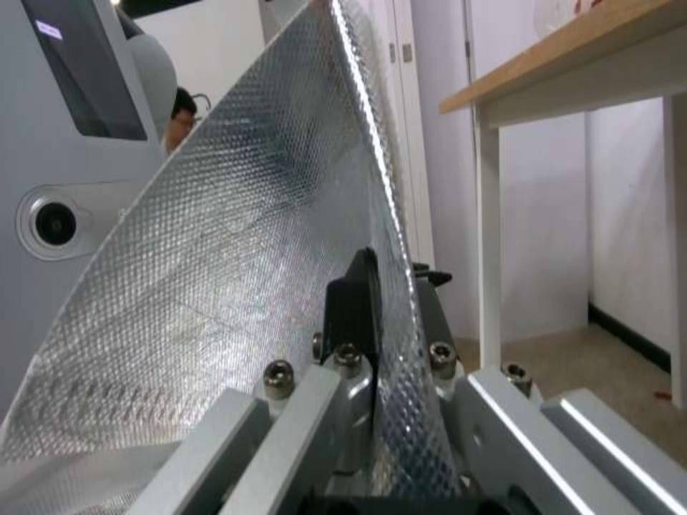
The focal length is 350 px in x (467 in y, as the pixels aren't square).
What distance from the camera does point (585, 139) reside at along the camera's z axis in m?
1.252

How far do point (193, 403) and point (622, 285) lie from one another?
1466 mm

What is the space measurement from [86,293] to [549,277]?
1497 mm

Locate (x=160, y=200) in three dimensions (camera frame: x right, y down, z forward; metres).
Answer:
(-0.084, -0.020, 0.156)

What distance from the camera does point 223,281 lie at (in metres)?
0.173

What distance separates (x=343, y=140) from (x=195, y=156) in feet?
0.221

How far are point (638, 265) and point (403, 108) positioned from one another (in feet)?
2.806

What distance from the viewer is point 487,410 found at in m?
0.078

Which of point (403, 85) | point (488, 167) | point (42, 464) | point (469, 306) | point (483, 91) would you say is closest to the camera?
point (42, 464)

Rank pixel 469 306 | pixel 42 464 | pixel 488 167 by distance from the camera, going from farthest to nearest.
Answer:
pixel 469 306, pixel 488 167, pixel 42 464

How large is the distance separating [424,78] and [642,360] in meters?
1.009

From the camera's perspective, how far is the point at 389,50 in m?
1.102

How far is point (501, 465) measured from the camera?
75mm

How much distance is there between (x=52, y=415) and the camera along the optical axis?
0.479 ft

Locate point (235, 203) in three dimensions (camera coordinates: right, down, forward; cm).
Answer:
(-5.3, -2.1, 16.7)

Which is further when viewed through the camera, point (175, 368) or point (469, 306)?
point (469, 306)

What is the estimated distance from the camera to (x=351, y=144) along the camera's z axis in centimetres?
15.9

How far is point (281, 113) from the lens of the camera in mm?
158

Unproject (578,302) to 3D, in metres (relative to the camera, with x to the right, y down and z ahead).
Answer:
(0.915, 0.126, 1.361)

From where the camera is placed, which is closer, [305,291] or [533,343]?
[305,291]

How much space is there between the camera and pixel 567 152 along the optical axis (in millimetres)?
1258

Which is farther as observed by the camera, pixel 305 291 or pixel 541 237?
pixel 541 237

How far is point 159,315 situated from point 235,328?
0.035m
